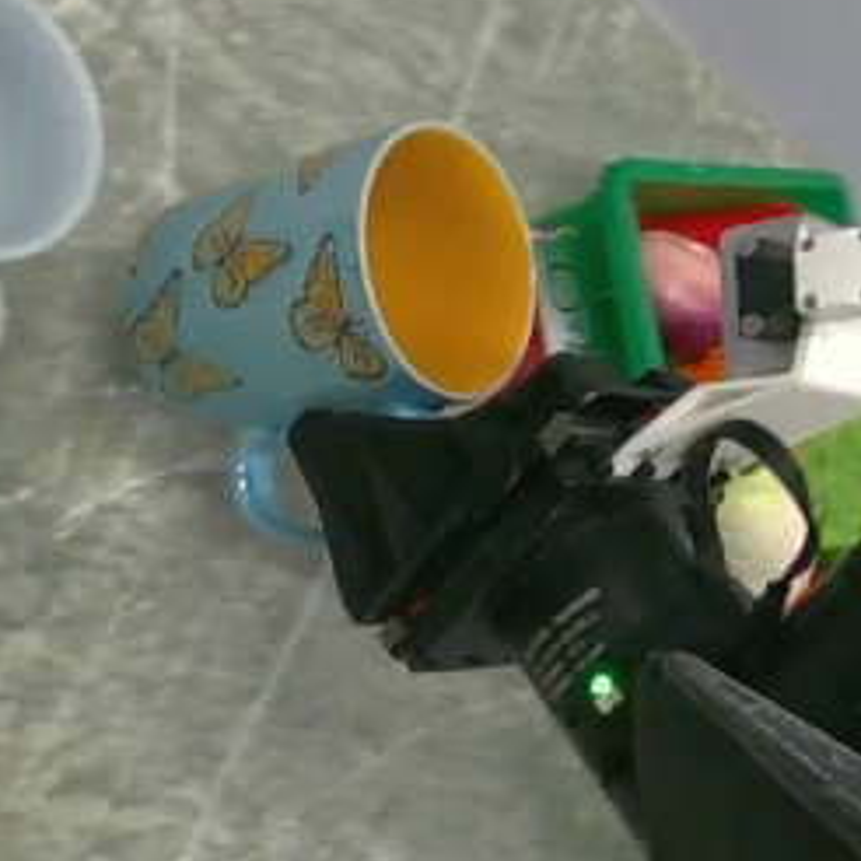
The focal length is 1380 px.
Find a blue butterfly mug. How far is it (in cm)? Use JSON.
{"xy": [362, 278], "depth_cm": 38.9}
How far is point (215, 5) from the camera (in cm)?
57.6
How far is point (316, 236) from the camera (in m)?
0.401
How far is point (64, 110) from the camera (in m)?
0.409
